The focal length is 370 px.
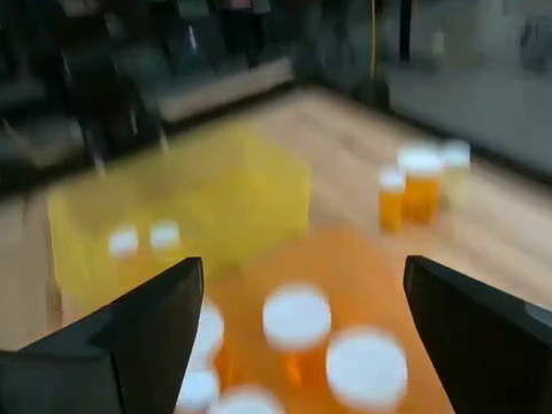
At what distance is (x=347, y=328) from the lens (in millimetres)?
313

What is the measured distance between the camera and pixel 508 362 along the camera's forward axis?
0.217 feet

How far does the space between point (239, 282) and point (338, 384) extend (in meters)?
0.19

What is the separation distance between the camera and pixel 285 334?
0.771 ft

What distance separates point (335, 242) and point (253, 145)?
188 millimetres

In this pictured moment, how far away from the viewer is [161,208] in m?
0.49

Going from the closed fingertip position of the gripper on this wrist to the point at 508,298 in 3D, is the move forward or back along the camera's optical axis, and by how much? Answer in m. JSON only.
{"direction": "back", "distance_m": 0.032}

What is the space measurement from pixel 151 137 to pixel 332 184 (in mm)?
326

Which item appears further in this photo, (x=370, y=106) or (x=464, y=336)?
(x=370, y=106)

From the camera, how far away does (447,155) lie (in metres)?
0.38

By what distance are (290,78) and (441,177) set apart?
1.594 ft

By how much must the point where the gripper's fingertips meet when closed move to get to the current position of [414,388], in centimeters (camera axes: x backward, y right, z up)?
(-15.6, 8.8, -11.0)

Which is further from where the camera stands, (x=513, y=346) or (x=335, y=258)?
(x=335, y=258)

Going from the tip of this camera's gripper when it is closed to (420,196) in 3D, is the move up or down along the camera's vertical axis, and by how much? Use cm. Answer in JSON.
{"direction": "up", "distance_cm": 3.0}

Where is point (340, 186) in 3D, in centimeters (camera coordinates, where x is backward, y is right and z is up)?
(-47.5, 8.2, 2.5)

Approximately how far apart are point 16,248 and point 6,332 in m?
0.14

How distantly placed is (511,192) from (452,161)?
0.322 ft

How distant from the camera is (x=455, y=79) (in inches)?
114.43

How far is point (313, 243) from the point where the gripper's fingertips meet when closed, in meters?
0.29

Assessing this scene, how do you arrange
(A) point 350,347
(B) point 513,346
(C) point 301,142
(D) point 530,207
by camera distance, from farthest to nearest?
(C) point 301,142 → (D) point 530,207 → (A) point 350,347 → (B) point 513,346

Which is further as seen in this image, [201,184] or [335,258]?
[201,184]

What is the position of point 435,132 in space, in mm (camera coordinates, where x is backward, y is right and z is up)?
(-527, 224, 104)

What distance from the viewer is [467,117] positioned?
7.990 ft

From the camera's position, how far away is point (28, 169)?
1.859 feet

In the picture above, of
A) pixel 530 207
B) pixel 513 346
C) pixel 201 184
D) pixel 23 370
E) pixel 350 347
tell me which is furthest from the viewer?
pixel 201 184

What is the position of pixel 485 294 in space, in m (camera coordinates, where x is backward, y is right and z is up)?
(-0.078, 0.044, -0.018)

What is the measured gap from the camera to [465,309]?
7.8cm
